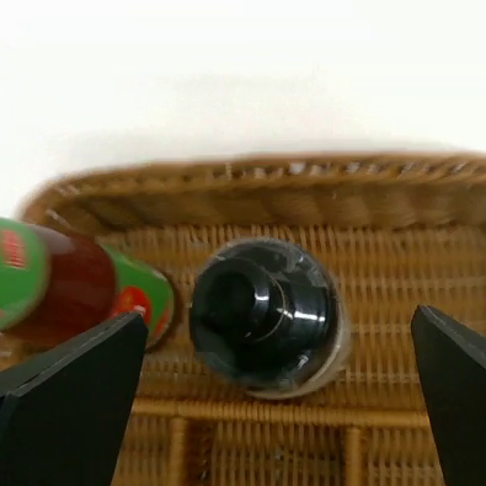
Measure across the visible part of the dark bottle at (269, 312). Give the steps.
Physical span: about 6.0 cm
Edge pixels: (269, 239), (269, 398)
Span in the image = 398 - 239 = 159 px
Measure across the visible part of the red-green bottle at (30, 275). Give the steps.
Physical span: about 4.1 cm
Edge pixels: (17, 334), (42, 228)
Span in the image = sqrt((42 - 17)^2 + (334 - 228)^2) = 109 px
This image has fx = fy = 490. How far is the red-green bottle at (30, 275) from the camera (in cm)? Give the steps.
Distance from the camera = focal length * physical span / span in the image = 490 * 4.1 / 109 = 18.4 cm
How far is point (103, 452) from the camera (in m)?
0.12
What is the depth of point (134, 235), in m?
0.31
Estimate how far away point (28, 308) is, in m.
0.17
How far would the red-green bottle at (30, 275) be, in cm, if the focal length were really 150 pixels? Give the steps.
Distance from the camera = focal length * physical span / span in the image = 150 * 4.1 / 109 = 5.6 cm
